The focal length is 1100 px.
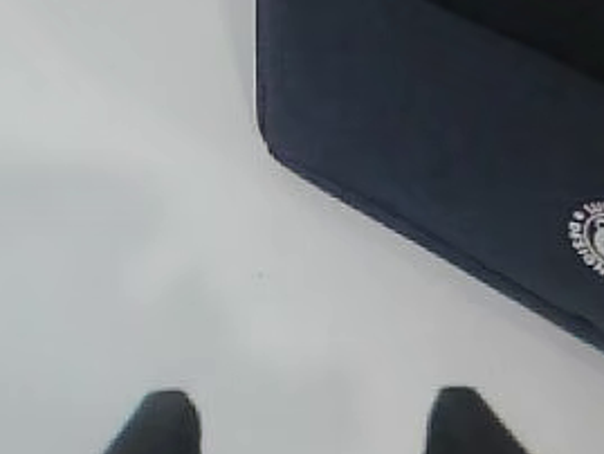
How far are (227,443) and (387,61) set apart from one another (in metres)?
0.135

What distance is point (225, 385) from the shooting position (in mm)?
378

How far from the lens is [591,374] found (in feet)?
1.227

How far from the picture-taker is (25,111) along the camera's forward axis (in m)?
0.456

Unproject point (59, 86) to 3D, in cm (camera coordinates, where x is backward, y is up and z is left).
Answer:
(-46.4, 5.9, 10.3)

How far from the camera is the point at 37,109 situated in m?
0.457

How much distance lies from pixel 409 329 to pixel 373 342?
0.045 feet

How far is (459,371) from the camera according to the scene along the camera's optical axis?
0.377 metres

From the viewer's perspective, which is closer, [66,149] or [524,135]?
[524,135]

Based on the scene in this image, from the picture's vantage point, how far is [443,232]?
1.274 feet

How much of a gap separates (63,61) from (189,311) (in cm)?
14.1

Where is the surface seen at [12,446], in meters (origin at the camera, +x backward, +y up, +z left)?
(-0.370, -0.072, 0.096)

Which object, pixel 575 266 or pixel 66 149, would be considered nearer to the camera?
pixel 575 266

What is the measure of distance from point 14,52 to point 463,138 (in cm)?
22.5

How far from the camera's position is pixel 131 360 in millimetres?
386

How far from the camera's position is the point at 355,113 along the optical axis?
1.232 ft

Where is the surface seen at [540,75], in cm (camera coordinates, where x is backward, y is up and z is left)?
(-30.7, 4.2, -6.6)

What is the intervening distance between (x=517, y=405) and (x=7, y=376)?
0.174 meters

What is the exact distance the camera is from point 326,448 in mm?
364

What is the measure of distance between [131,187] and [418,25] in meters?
0.152
